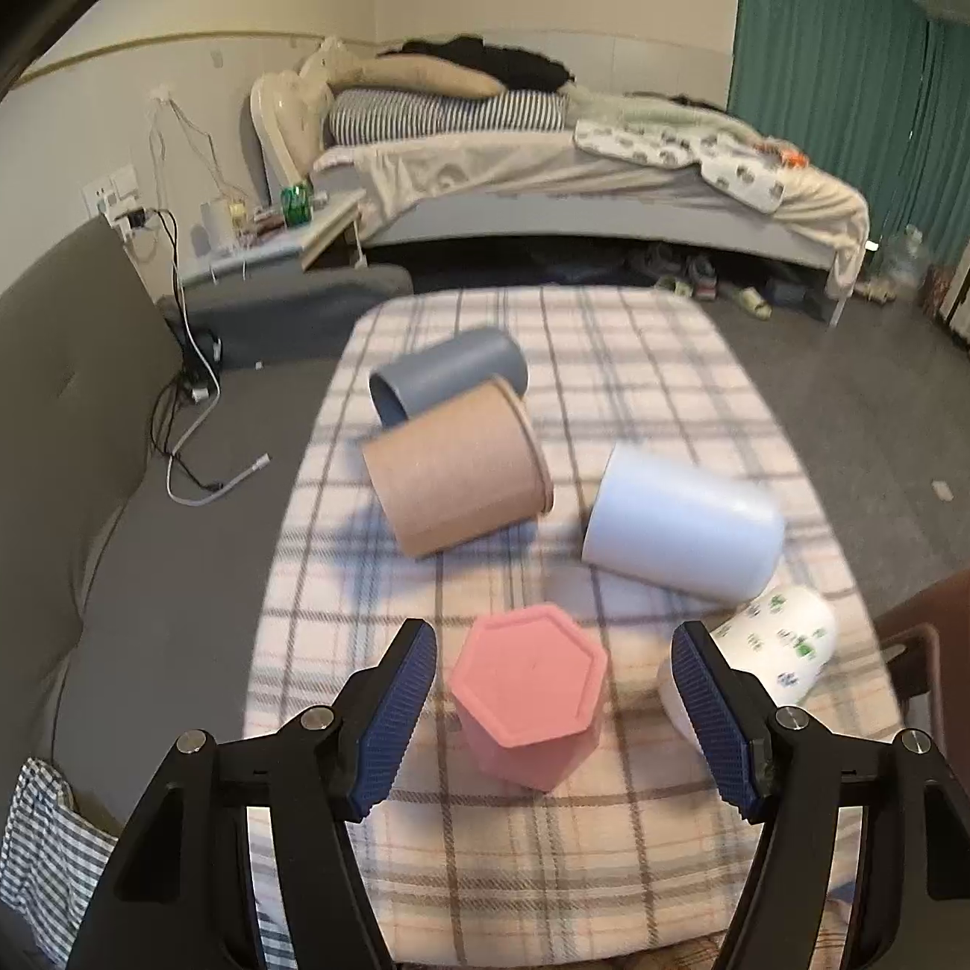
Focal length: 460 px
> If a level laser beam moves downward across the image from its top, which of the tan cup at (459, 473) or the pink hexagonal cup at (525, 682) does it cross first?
the tan cup
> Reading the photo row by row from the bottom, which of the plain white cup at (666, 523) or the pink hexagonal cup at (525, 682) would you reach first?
the pink hexagonal cup
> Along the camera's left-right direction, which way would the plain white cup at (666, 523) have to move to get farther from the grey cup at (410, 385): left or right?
right
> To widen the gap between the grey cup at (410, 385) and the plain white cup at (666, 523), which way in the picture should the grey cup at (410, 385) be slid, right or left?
left
